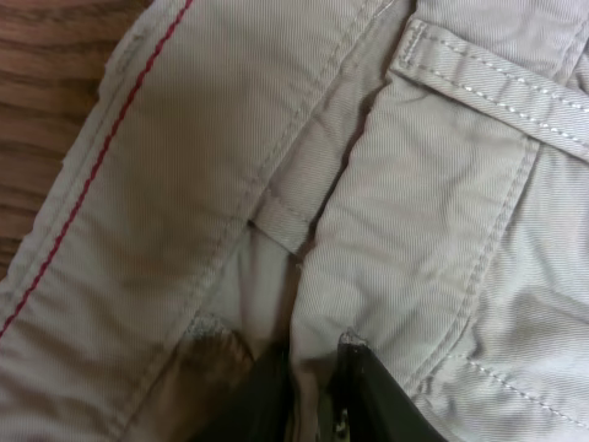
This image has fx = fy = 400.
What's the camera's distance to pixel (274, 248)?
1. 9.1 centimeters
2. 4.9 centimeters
1
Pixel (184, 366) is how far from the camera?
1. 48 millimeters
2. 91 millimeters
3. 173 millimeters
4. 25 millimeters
2
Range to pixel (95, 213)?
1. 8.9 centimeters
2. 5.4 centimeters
1
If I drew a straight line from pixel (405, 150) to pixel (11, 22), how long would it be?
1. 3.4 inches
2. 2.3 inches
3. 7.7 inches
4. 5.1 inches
1
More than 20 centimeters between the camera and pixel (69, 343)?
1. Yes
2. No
2
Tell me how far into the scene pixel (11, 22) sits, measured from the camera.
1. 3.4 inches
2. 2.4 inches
1
